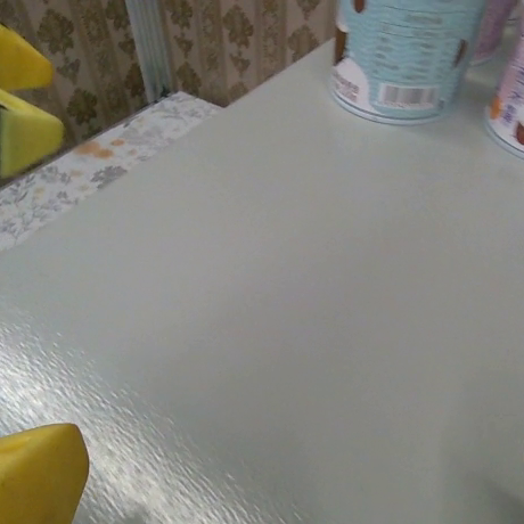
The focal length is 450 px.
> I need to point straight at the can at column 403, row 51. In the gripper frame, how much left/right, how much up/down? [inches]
right by 1.9in, up by 3.1in
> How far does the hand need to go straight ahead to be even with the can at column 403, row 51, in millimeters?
162mm
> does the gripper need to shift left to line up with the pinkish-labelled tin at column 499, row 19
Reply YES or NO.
NO
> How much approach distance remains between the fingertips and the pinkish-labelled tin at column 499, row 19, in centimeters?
24.2cm
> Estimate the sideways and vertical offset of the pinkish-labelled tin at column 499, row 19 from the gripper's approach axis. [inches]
right by 4.8in, up by 3.9in
